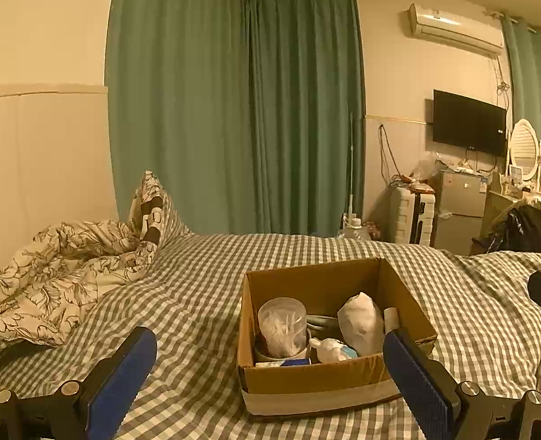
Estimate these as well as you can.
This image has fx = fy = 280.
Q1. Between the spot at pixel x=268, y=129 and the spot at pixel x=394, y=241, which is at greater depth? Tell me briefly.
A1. That's the spot at pixel x=268, y=129.

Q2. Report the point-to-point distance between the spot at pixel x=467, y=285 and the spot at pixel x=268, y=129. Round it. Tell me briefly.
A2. It's about 203 centimetres.

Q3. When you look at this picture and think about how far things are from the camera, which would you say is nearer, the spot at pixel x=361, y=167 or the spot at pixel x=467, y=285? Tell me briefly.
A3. Should be the spot at pixel x=467, y=285.

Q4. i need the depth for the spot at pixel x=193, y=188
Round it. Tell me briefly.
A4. Somewhere near 136 centimetres.

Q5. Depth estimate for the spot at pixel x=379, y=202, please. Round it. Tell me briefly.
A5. The camera is 215 centimetres from the spot at pixel x=379, y=202.

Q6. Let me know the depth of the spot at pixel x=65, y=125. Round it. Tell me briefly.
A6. 55 centimetres.

